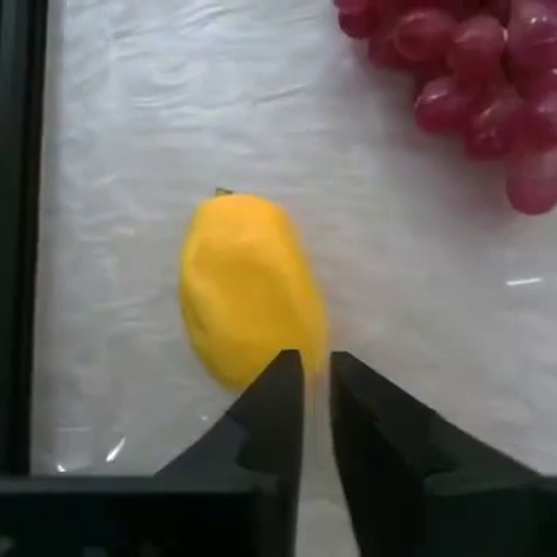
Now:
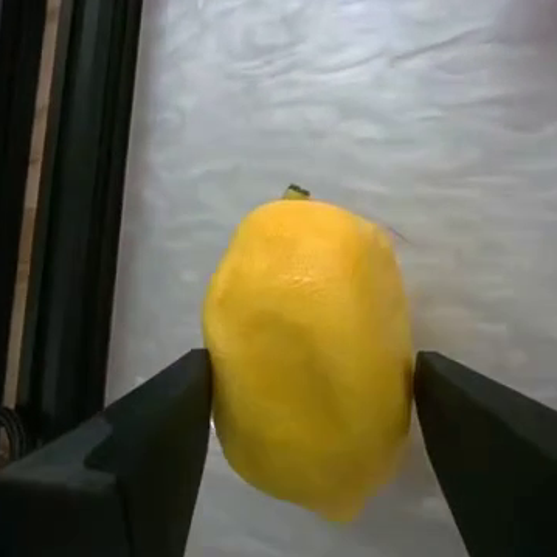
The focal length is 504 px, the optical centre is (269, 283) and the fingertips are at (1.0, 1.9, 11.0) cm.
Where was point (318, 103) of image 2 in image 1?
[204, 129]
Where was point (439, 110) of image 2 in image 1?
[288, 137]
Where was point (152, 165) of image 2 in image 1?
[66, 174]
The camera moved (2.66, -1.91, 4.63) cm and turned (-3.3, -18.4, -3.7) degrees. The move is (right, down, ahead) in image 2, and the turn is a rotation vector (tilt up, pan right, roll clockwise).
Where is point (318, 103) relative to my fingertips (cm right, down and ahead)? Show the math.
Same point in image 1: (204, 129)
Lens distortion: small
Without the rotation = (204, 129) rotated by (3.3, 18.4, 3.7) degrees = (379, 95)
Parallax in x = 379 - 318 = 61 px
Pixels from centre = 379 - 269 = 110 px
Depth = (focal length * move right - pixels from centre * move ahead) / parallax = (504 * 2.66 - 110 * 4.63) / 61 = (1340.64 - 509.3) / 61 = 831.34 / 61 = 13.6 cm
Right of the camera = (x - centre x) * depth / focal length = (318 - 269) * 13.6 / 504 = 1.3 cm
Down from the camera = (y - centre y) * depth / focal length = (103 - 283) * 13.6 / 504 = -4.9 cm
Offset = (right, down, depth) - fingertips = (1.3, -4.9, 13.6) - (1.0, 1.9, 11.0) = (0.3, -6.8, 2.6) cm
Is that point where the fingertips would close? no
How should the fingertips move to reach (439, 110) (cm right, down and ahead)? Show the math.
Same point in image 1: (288, 137)
Lens distortion: small
Without the rotation = (288, 137) rotated by (3.3, 18.4, 3.7) degrees = (472, 100)
Parallax in x = 472 - 439 = 33 px
Pixels from centre = 472 - 269 = 203 px
Depth = (focal length * move right - pixels from centre * move ahead) / parallax = (504 * 2.66 - 203 * 4.63) / 33 = (1340.64 - 939.89) / 33 = 400.75 / 33 = 12.1 cm
Right of the camera = (x - centre x) * depth / focal length = (439 - 269) * 12.1 / 504 = 4.1 cm
Down from the camera = (y - centre y) * depth / focal length = (110 - 283) * 12.1 / 504 = -4.2 cm
Offset = (right, down, depth) - fingertips = (4.1, -4.2, 12.1) - (1.0, 1.9, 11.0) = (3.1, -6.1, 1.1) cm
Is that point where the fingertips would close? no
